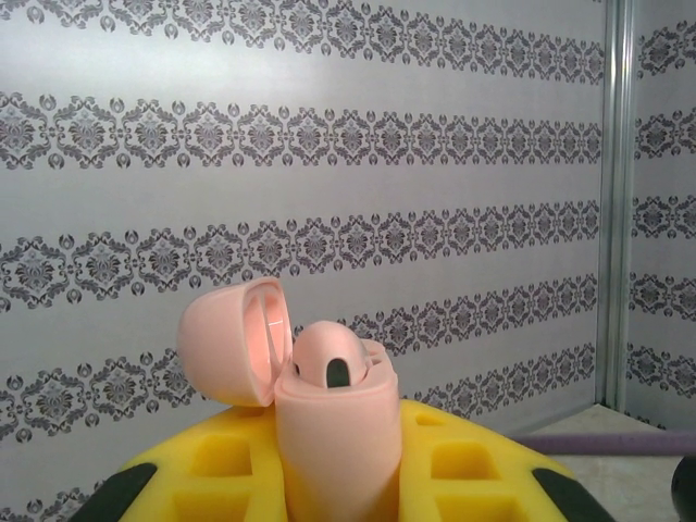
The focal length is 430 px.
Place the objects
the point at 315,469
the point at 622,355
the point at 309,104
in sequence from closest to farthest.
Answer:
1. the point at 315,469
2. the point at 309,104
3. the point at 622,355

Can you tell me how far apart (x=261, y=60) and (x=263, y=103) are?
0.049 meters

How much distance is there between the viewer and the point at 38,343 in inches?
16.72

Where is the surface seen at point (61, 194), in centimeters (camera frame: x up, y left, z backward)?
(7.0, 27.8, -42.2)

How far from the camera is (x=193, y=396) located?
1.627 feet

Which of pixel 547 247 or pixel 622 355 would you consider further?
pixel 622 355

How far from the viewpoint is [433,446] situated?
6.7cm

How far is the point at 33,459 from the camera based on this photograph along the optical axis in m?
0.432

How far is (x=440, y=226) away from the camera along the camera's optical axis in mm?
629

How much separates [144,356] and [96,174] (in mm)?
199

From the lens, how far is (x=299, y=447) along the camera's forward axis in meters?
0.062

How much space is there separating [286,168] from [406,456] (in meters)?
0.485

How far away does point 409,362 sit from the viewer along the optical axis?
62.7cm

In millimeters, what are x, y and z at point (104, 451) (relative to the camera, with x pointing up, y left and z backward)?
(-203, 256, -460)

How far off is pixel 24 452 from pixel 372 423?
517 mm

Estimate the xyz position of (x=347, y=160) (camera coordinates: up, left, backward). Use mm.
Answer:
(135, -9, -554)

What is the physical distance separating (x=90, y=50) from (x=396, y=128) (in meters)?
0.363

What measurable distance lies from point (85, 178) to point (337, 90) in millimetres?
308

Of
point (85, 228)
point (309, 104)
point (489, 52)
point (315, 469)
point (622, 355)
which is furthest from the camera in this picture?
point (622, 355)

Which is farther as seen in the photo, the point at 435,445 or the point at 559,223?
the point at 559,223

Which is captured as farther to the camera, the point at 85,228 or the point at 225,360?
the point at 85,228

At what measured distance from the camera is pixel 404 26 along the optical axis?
0.572 metres

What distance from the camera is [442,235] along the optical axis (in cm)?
63.1
